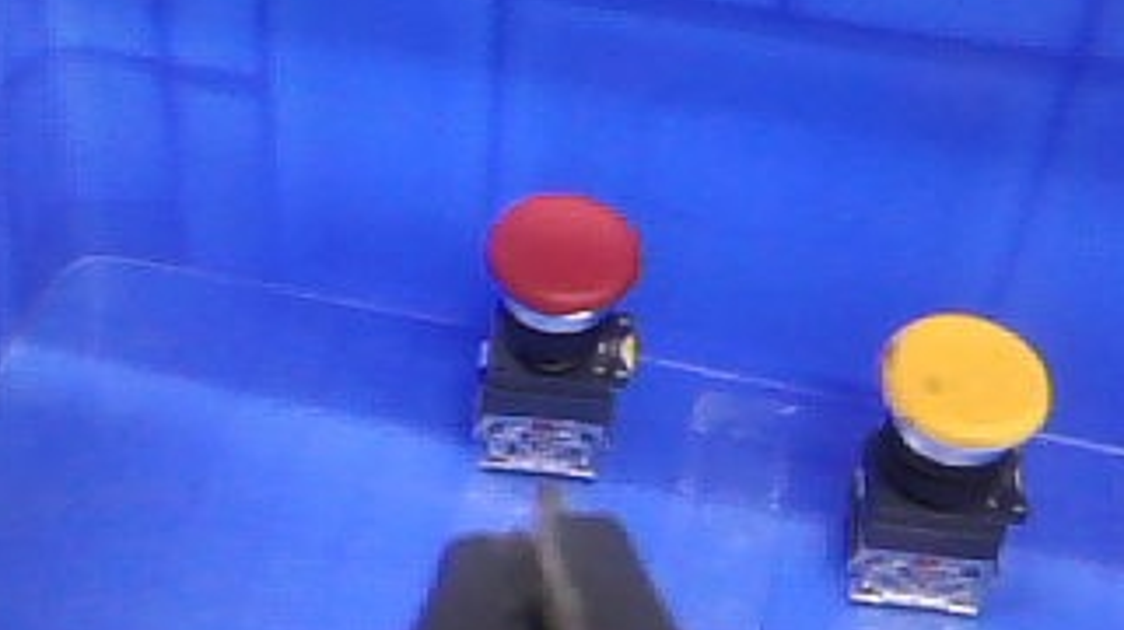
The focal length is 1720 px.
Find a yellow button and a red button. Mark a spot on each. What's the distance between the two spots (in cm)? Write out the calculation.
Yellow button: at (961, 379), depth ≈ 40.2 cm
Red button: at (565, 250), depth ≈ 42.8 cm
Difference in the image plane ≈ 9.6 cm
Depth difference = 42.8 − 40.2 = 2.6 cm
Distance = √(difference in the image plane² + depth difference²) = √(9.6² + 2.6²) = 9.9 cm
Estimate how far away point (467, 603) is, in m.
0.10
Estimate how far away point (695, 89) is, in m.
0.44
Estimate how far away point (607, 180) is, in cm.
46.4
